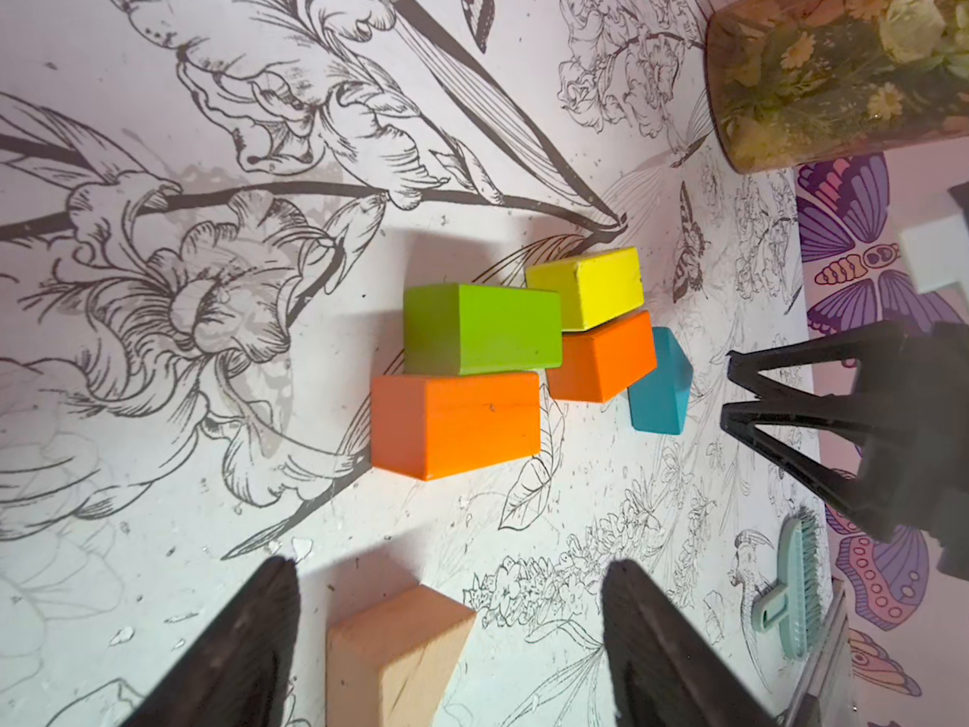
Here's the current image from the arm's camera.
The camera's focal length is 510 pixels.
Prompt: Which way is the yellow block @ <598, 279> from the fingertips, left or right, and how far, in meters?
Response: 0.066 m to the right

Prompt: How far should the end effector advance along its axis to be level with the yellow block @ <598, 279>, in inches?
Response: 6.1 in

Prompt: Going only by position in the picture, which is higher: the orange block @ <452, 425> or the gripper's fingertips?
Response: the orange block @ <452, 425>

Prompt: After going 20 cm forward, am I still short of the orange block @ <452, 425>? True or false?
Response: false

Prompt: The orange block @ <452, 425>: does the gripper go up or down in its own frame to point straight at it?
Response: down

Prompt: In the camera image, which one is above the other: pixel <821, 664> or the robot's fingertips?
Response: the robot's fingertips

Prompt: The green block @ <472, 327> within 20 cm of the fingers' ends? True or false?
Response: true

